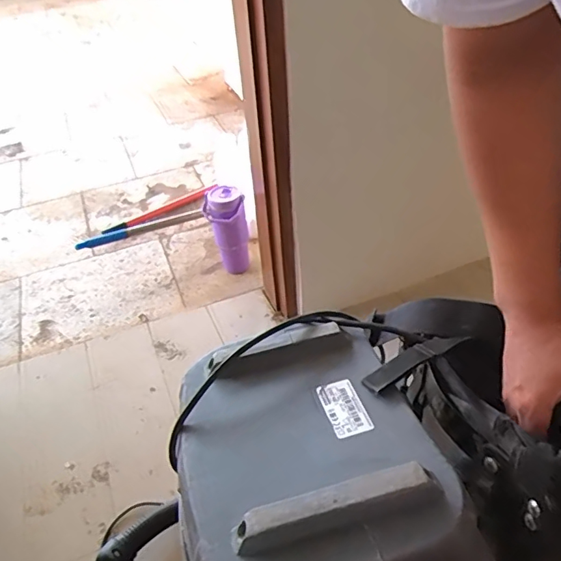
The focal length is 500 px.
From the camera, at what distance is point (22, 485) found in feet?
3.006

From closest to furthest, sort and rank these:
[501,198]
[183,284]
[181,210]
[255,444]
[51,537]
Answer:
[501,198] → [255,444] → [51,537] → [183,284] → [181,210]

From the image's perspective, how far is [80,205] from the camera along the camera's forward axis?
168.9cm

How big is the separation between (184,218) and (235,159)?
10.10 inches

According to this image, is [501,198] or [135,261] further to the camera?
[135,261]

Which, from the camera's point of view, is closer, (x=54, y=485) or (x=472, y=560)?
(x=472, y=560)

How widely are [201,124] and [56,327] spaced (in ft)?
3.718

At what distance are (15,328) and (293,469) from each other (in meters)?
1.108

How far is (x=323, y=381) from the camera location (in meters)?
0.441

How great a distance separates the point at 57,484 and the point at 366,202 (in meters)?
0.900

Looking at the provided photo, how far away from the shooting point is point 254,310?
4.043 ft

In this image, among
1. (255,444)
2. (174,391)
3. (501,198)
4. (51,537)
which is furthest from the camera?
(174,391)

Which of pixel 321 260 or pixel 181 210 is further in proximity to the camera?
pixel 181 210

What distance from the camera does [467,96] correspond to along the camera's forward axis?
32.6 centimetres

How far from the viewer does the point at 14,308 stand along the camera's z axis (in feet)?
4.309

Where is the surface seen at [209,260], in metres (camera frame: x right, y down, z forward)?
(-0.198, -0.056, 1.406)

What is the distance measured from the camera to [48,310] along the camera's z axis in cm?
130.1

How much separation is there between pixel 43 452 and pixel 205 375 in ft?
2.204

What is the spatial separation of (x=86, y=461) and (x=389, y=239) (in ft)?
2.923

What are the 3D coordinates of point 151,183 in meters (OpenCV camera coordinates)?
(-0.448, -0.337, 1.743)

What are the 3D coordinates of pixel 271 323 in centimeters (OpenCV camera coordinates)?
(-2.3, 10.3, 120.7)

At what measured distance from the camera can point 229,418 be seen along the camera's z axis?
41.9 cm

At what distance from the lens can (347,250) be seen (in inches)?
49.10
